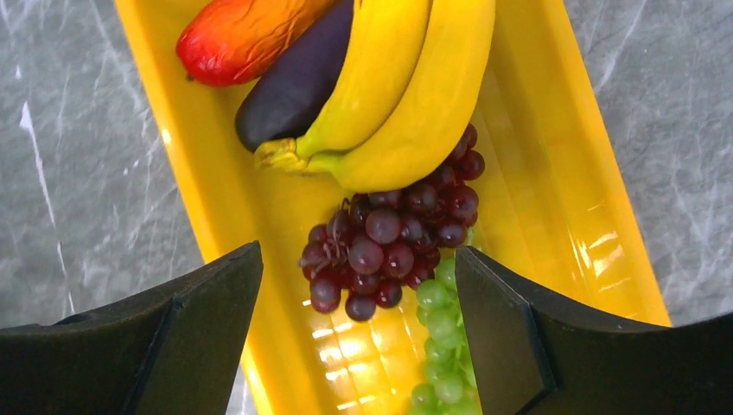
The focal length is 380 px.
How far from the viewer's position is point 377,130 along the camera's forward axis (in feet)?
0.631

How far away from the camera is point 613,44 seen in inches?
10.47

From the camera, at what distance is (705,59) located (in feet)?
0.862

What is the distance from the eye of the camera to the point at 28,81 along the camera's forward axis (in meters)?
0.295

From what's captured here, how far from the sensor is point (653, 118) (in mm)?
266

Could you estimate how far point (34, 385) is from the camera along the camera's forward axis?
53 mm

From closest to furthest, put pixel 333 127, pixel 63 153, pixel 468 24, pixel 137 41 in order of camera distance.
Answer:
pixel 468 24 → pixel 333 127 → pixel 137 41 → pixel 63 153

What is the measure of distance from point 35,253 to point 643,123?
1.568 ft

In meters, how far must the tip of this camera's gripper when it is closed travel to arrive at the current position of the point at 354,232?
0.083

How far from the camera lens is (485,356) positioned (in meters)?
0.110

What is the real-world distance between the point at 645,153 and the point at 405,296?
7.93 inches

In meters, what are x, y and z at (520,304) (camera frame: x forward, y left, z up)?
(0.084, -0.033, -0.022)

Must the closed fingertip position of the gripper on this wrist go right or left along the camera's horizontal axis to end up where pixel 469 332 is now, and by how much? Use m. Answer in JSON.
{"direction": "right", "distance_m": 0.039}

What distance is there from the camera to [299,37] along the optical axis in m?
0.241

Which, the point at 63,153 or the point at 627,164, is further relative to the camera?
the point at 63,153

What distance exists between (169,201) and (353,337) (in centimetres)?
17.6

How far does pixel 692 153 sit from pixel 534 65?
14.1 centimetres

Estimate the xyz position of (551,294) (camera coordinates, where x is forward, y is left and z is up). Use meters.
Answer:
(0.092, -0.044, -0.022)

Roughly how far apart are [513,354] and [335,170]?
149 mm

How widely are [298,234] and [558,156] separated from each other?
0.189 m

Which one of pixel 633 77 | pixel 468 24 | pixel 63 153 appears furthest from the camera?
pixel 63 153

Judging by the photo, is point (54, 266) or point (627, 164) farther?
point (54, 266)

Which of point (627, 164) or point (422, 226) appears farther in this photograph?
point (627, 164)

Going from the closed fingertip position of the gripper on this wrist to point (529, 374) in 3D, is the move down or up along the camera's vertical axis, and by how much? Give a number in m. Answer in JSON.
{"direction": "down", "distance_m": 0.017}

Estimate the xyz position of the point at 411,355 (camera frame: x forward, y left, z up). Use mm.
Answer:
(279, -28, -112)

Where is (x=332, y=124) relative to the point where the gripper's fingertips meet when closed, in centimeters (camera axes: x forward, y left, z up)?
(4.2, 1.5, 6.0)

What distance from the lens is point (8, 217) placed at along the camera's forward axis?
11.80 inches
